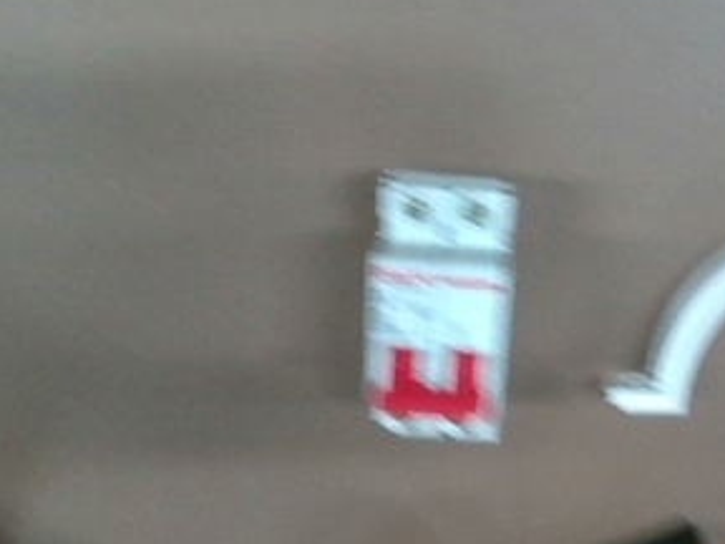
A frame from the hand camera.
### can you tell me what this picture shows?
a blurry view of a white and red boxy device that looks like a circuit breaker, with part of a curved white piece at the right edge, on a plain brownish surface.

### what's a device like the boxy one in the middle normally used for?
it looks like a circuit breaker, which cuts off the power when a circuit is overloaded or shorted.

### Please identify which of the circuit breaker at 441,303 and the point at 139,217 is nearest the camera.
circuit breaker at 441,303

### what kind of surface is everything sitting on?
a plain brownish-grey surface

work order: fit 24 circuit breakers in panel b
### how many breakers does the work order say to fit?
24 breakers

